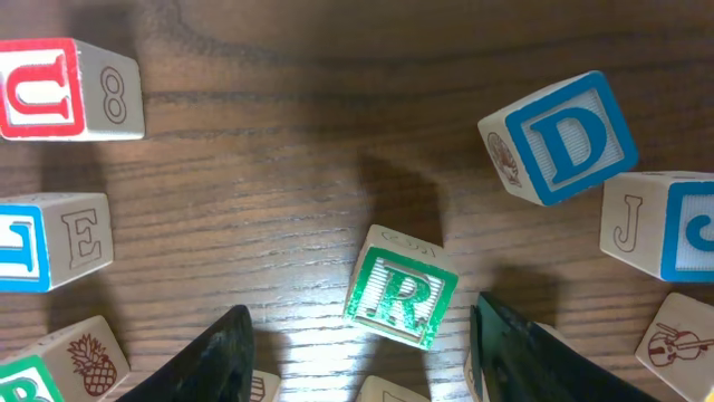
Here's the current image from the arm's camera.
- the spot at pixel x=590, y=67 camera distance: 5.0 inches
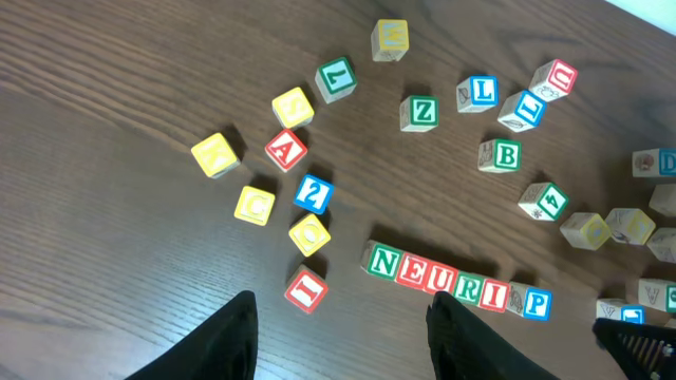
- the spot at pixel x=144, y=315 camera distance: 12.6 inches
